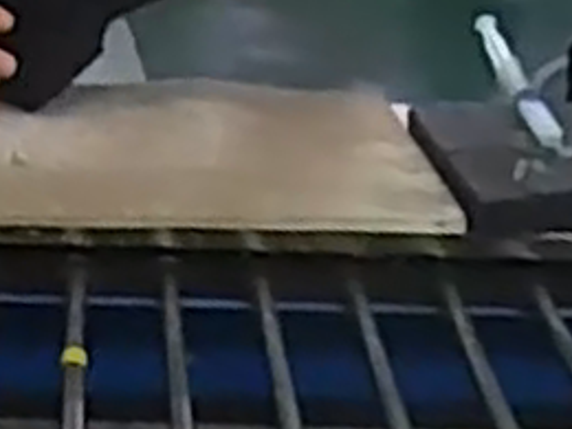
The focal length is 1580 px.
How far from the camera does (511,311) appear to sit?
3.682 feet

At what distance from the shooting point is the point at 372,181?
3.708 feet

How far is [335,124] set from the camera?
125.6 centimetres

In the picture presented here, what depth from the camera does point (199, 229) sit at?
111.3 centimetres

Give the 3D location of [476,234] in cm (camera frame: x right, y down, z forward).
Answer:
(13.0, 1.3, 111.9)

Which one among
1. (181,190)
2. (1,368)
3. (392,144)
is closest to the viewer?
(1,368)

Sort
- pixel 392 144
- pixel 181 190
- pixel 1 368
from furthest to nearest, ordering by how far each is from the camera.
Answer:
1. pixel 392 144
2. pixel 181 190
3. pixel 1 368

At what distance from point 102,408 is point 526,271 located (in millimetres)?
340

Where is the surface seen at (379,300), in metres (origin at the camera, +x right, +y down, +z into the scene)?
(0.062, 0.057, 1.088)

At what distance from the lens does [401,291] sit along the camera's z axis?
110.3cm

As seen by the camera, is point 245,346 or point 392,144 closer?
point 245,346

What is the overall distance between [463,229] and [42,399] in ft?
1.035

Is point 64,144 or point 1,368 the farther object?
point 64,144

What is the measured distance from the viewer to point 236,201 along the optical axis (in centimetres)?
111.9

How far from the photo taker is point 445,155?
3.831 feet

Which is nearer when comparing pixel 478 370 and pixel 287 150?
pixel 478 370

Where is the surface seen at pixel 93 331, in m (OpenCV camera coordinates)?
(-0.125, 0.077, 1.032)

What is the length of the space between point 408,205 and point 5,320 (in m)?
0.291

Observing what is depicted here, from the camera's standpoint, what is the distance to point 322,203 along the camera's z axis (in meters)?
1.119

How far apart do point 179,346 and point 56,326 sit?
0.081 meters

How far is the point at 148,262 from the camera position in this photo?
1.104 m

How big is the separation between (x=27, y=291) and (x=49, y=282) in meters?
0.020
